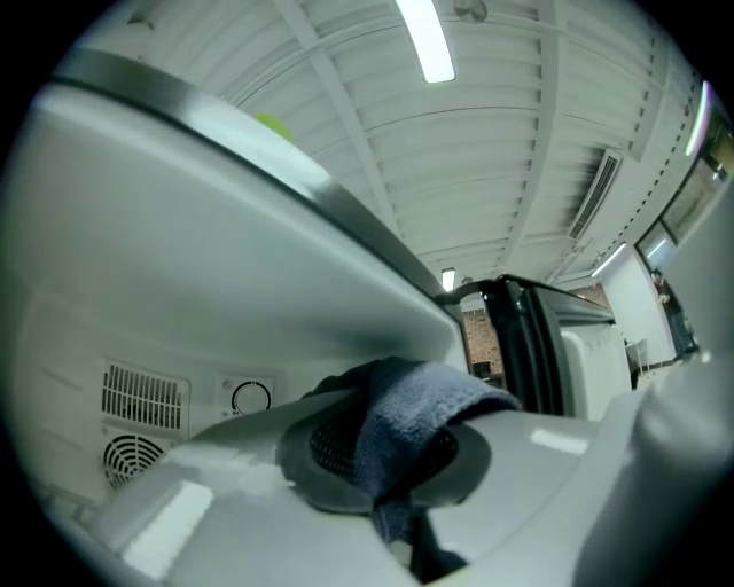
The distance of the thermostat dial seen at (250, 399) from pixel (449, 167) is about 207 cm.
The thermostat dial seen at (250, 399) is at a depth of 16 cm.
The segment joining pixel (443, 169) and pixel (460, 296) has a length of 192 cm.
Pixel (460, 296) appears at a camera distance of 11 cm.
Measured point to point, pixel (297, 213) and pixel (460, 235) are 265 cm apart.
